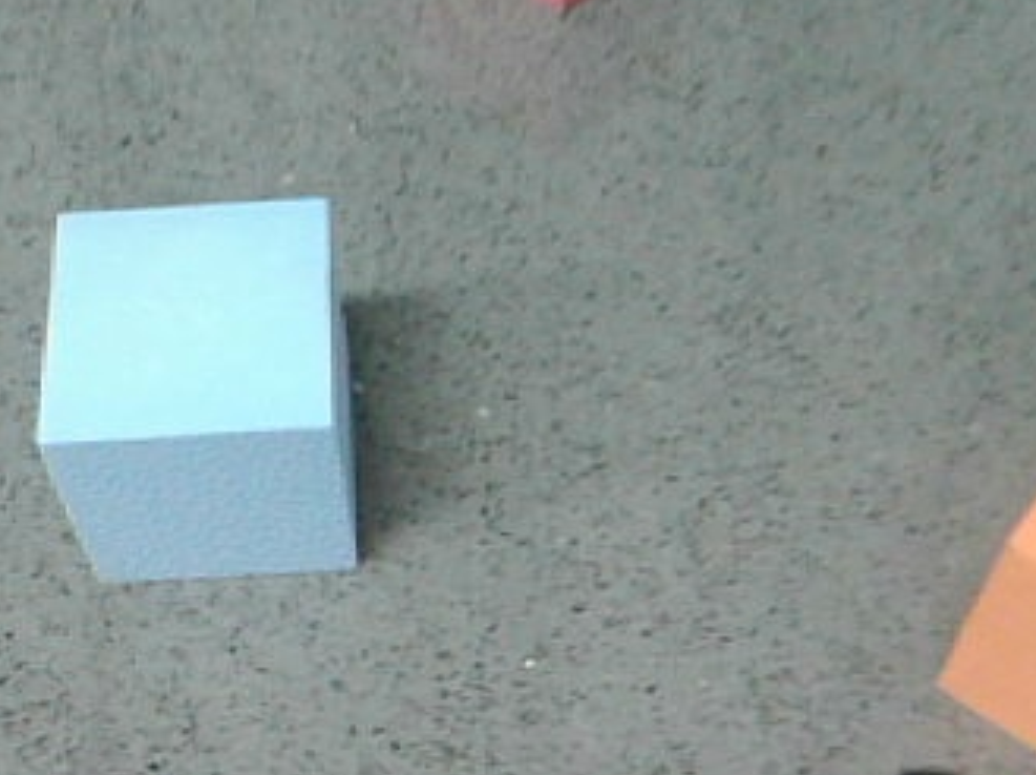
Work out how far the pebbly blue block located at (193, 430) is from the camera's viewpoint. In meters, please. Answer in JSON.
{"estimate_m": 0.307}

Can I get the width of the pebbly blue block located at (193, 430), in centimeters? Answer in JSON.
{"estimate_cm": 6.2}

